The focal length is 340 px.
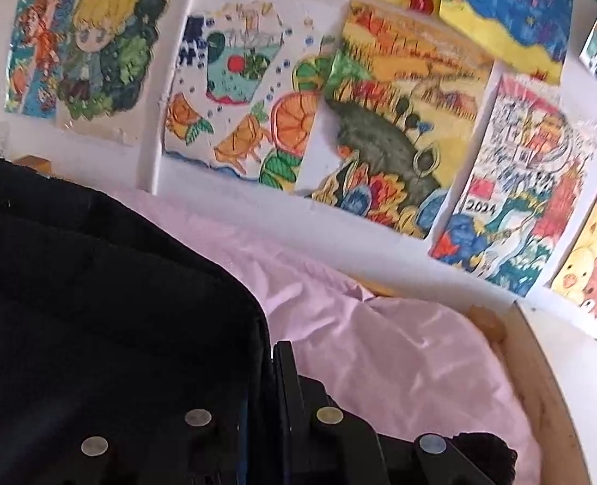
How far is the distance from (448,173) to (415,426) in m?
0.383

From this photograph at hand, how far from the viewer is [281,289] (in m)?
0.488

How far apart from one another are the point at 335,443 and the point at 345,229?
0.529 metres

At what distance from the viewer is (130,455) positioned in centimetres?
5.8

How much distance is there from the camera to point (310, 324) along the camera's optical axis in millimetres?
458

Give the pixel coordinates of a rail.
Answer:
(549, 410)

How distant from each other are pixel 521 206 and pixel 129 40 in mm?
764

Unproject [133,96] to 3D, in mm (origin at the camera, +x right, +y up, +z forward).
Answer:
(-302, 282, 531)

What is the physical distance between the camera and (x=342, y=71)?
46.4cm

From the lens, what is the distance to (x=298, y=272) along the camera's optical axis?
1.731 ft

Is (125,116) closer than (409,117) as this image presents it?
No

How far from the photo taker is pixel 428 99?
0.457 metres

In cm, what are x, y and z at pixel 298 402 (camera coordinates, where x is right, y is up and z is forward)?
(0.1, -4.1, 7.9)

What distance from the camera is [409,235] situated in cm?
56.8

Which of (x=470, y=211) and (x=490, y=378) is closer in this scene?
(x=490, y=378)

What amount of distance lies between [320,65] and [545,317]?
626 millimetres

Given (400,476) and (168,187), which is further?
(168,187)

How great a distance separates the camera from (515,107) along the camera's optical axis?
0.424m
